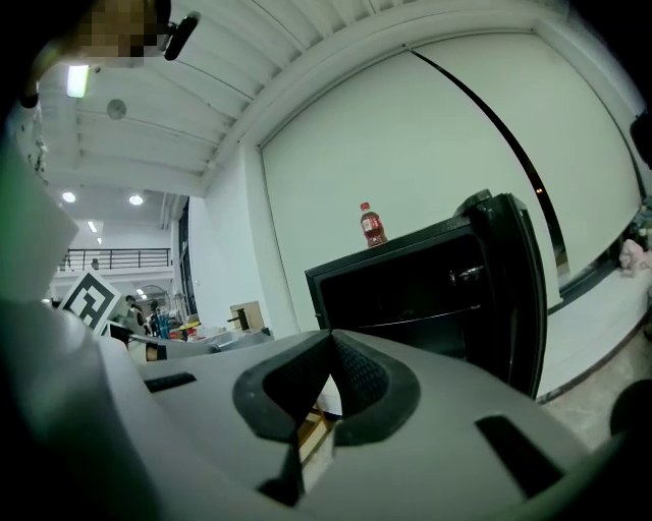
**Question:** Could you estimate how far the spot at [289, 121] is from the camera? In meters, please. Leave out the unit.
**Answer:** 1.23

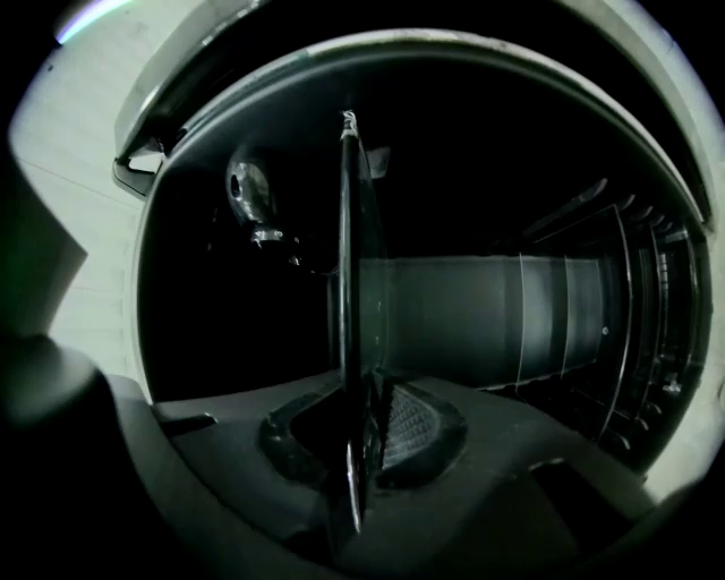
**Question:** Could you estimate how far the round shiny fitting at pixel [250, 192] is from the camera? In meters, please. Leave out the unit.
**Answer:** 0.09

